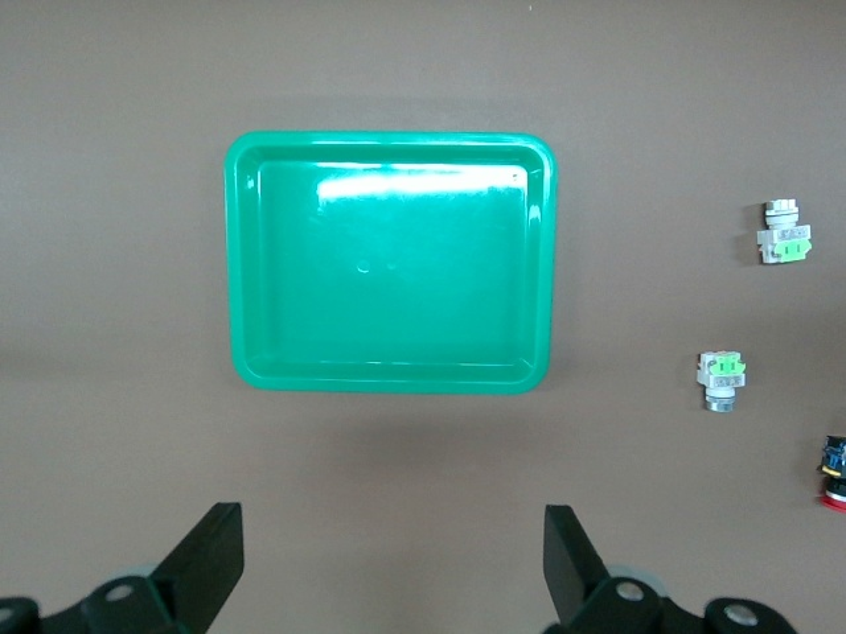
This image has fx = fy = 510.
Input: Sideways distance, fingertips to the green tray at (391,254)? Give it in cm. Positive means right.
Output: -2.8
Input: What is the depth gap between the gripper fingertips and the green tray at (391,254), along the approach direction only? Give it in cm.
Output: 39.0
